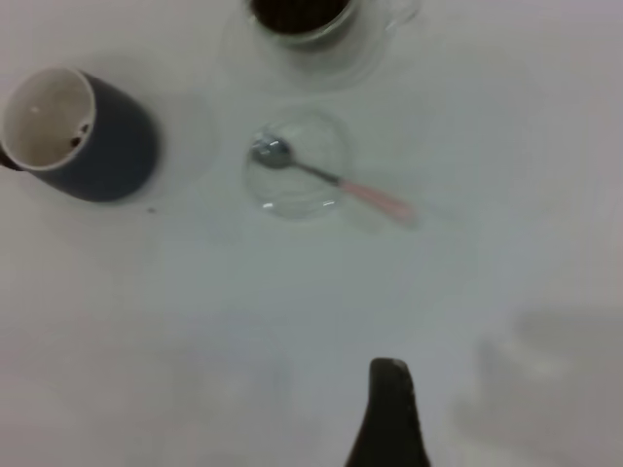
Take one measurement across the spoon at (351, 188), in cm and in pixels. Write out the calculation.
True size ≈ 13.9 cm
Opposite edges: (254, 144), (414, 217)
Apparent size = √((414 - 254)² + (217 - 144)²) = 176 px
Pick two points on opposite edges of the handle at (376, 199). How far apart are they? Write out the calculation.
True size ≈ 6.0 cm
Opposite edges: (342, 182), (414, 218)
Apparent size = √((414 - 342)² + (218 - 182)²) = 80 px
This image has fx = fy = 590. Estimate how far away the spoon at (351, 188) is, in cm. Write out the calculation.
Depth = focal length × true size / apparent size = 590 × 13.9 / 176 = 46.6 cm
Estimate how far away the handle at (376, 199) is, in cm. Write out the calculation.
Depth = focal length × true size / apparent size = 590 × 6.0 / 80 = 44.2 cm
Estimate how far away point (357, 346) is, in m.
0.42
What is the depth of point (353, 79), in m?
0.46
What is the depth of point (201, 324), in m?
0.46
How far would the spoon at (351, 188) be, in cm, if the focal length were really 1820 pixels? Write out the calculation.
Depth = focal length × true size / apparent size = 1820 × 13.9 / 176 = 143.7 cm
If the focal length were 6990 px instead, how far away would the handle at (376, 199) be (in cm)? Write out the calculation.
Depth = focal length × true size / apparent size = 6990 × 6.0 / 80 = 524.2 cm
